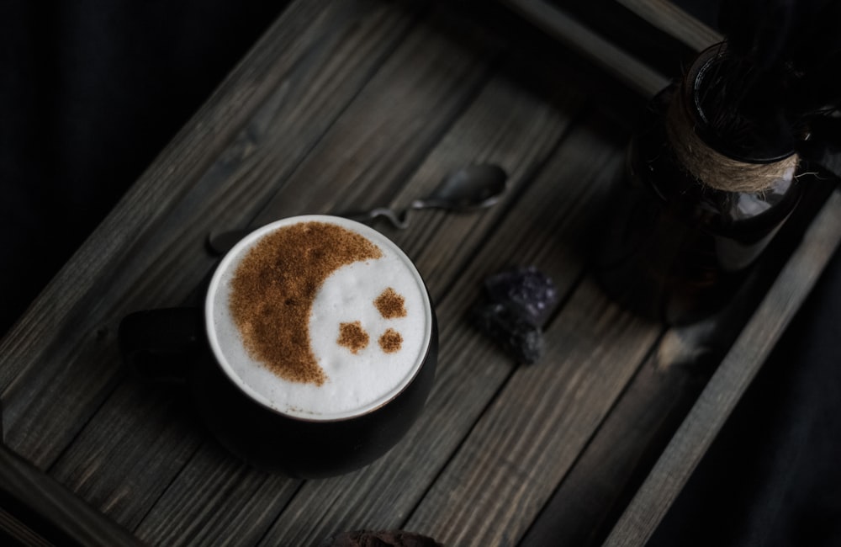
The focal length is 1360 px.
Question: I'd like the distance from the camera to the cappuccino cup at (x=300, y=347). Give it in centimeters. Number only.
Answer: 50.9

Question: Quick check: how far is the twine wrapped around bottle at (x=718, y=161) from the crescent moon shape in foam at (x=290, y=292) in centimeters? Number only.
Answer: 17.0

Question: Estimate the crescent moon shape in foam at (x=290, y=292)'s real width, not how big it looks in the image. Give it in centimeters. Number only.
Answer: 3.2

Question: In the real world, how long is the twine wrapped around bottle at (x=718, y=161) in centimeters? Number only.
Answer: 5.1

